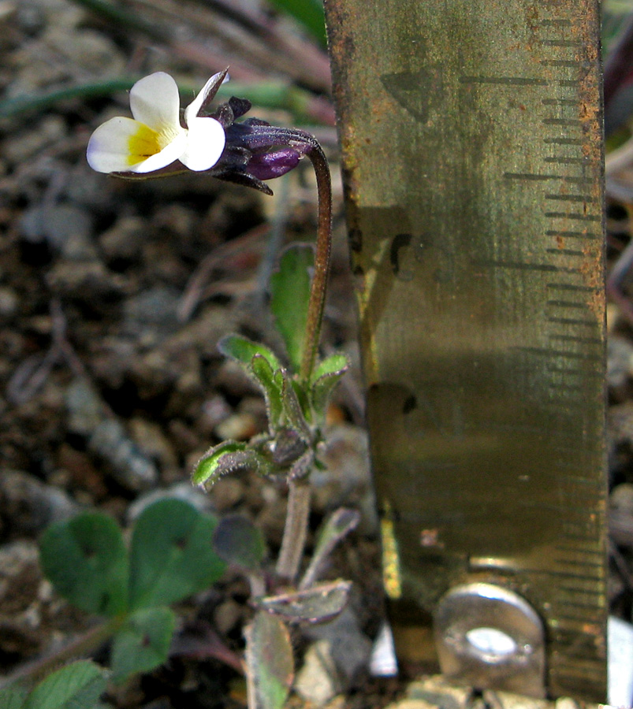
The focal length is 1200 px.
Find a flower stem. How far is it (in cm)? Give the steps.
Location: (308, 358)
Opposite edges: (292, 581), (318, 143)
Size in the image = sqrt((318 - 292)**2 + (581 - 143)**2) = 439 px
True size ~ 2.6 cm
Depth = focal length * true size / size in the image = 1200 * 2.6 / 439 = 7.1 cm
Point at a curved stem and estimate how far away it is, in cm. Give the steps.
Location: (318, 259)
Opposite edges: (307, 380), (316, 141)
Size in the image = sqrt((316 - 307)**2 + (380 - 141)**2) = 239 px
True size ~ 1.3 cm
Depth = focal length * true size / size in the image = 1200 * 1.3 / 239 = 6.5 cm
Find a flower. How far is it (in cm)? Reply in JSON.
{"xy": [158, 130], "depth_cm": 6.6}
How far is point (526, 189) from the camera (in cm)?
6.7
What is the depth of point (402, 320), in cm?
7.2
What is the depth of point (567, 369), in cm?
7.1
